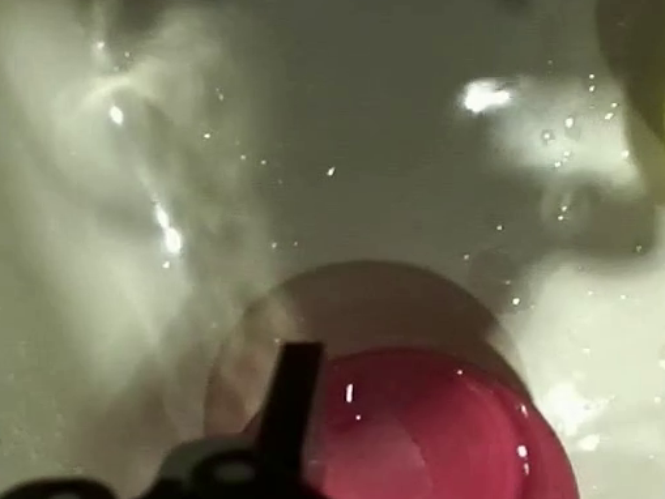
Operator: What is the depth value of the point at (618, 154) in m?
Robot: 0.33
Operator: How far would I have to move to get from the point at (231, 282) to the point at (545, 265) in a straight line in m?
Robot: 0.11
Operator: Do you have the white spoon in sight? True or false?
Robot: false
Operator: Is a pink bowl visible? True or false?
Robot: true
